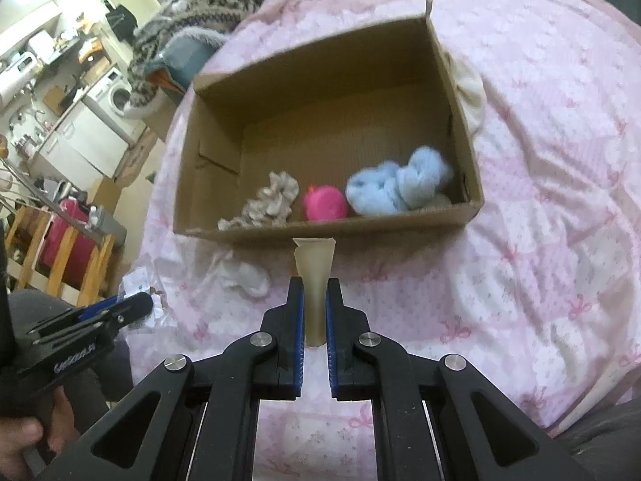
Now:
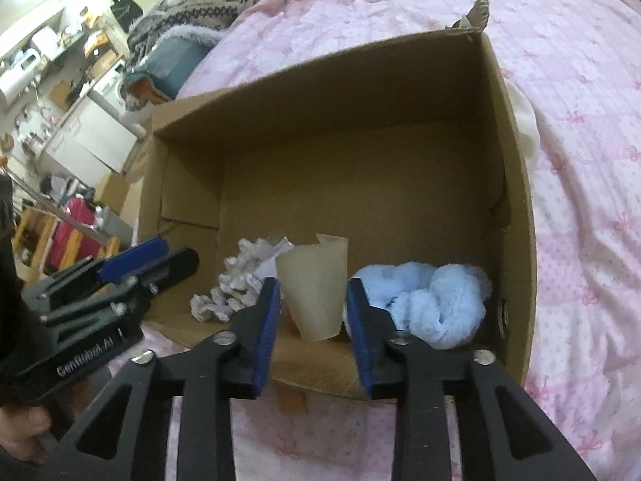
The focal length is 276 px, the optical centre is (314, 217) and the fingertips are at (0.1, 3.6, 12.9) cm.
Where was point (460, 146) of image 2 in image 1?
[422, 98]
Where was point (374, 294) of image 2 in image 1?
[370, 180]
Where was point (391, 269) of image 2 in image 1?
[380, 166]
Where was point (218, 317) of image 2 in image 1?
[244, 229]
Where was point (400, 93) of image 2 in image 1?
[376, 63]
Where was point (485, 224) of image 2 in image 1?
[445, 144]
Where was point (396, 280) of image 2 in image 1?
[384, 171]
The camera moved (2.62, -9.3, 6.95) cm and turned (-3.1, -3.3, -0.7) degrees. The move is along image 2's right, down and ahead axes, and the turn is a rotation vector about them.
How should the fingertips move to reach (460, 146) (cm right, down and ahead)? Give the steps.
In image 1: (422, 98)
Lens distortion: too large to triangulate
Depth by eye ≈ 19.2 cm
Right of the camera ≈ 11.6 cm
Down from the camera ≈ -5.6 cm
Offset = (right, down, depth) - fingertips = (11.6, -5.6, 19.2) - (0.1, 3.6, 12.9) = (11.5, -9.2, 6.3) cm
Would closing now pinch that exact spot? no
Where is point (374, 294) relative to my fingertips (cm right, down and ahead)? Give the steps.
In image 1: (370, 180)
Lens distortion: small
Without the rotation = (370, 180) rotated by (3.1, 3.3, 0.7) degrees = (388, 165)
Disparity in y = 165 - 294 = -129 px
Pixels from centre = 165 - 217 = -52 px
Depth = (focal length × move down - pixels from centre × move ahead) / disparity = (276 × (-9.3) - (-52) × 6.95) / (-129) = (-2566.8 - (-361.4)) / (-129) = -2205.4 / (-129) = 17.1 cm
Right of the camera ≈ 3.9 cm
Down from the camera ≈ 5.0 cm
Offset = (right, down, depth) - fingertips = (3.9, 5.0, 17.1) - (0.1, 3.6, 12.9) = (3.8, 1.4, 4.2) cm
Would closing now pinch that exact spot? no
